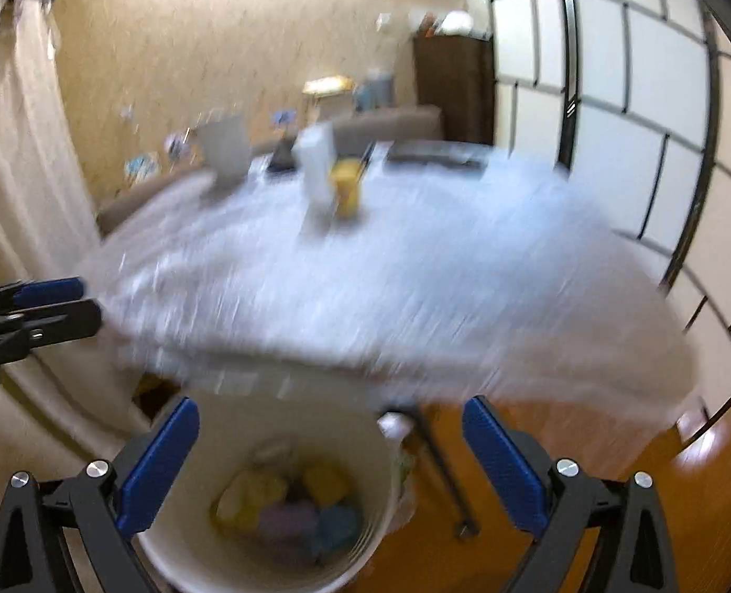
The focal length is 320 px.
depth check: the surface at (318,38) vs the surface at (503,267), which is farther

the surface at (318,38)

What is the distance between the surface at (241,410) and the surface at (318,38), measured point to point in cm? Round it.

~186 cm

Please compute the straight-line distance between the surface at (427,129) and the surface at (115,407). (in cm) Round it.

~189 cm

